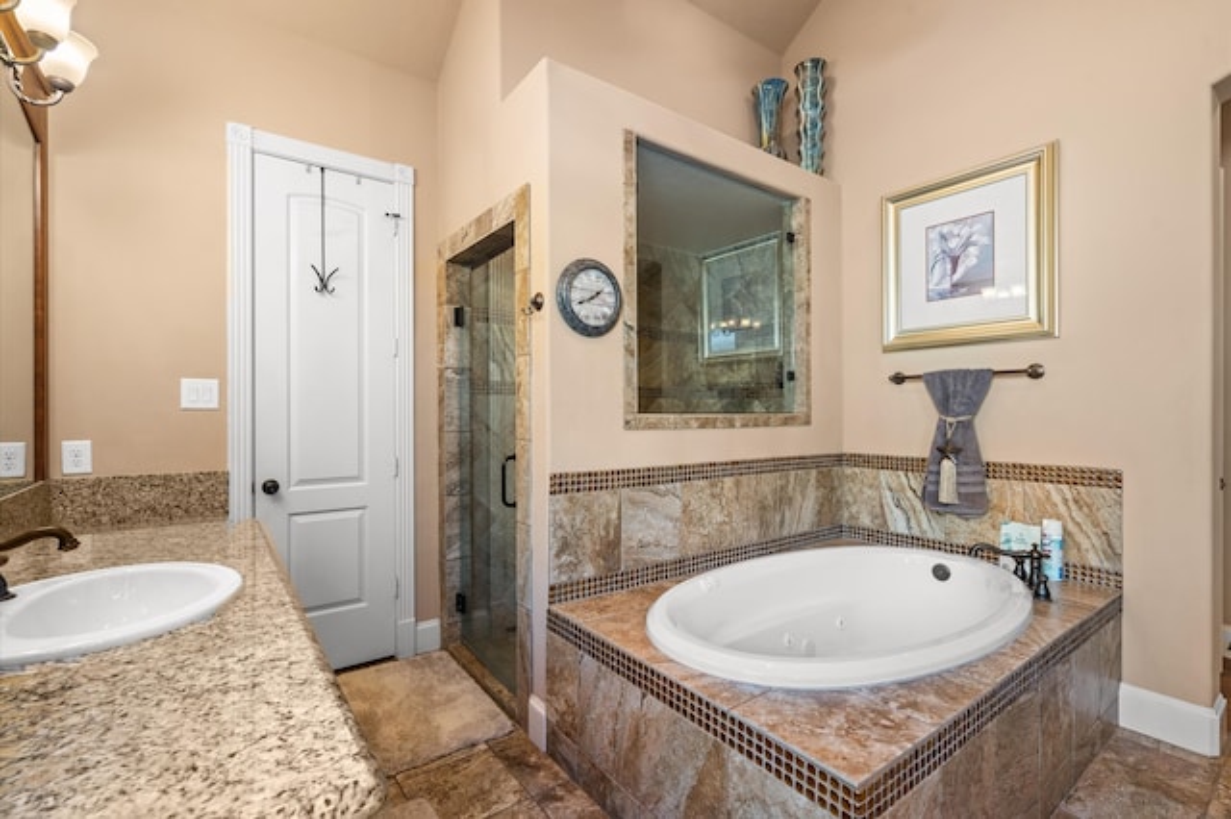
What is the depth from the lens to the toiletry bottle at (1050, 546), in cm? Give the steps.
Opposite edges: (1052, 518), (1052, 581)
Actual size across the line of sight ≈ 24.6 cm
Size in pixels = 581 − 518 = 63 px
Focal length ≈ 580 px
Distance from the camera = focal length × actual size / size in pixels = 580 × 24.6 / 63 = 226.5 cm
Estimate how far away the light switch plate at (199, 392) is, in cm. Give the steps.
Opposite edges: (179, 393), (219, 393)
Actual size across the line of sight ≈ 16.0 cm
Size in pixels = 219 − 179 = 40 px
Distance from the camera = focal length × actual size / size in pixels = 580 × 16.0 / 40 = 232.0 cm
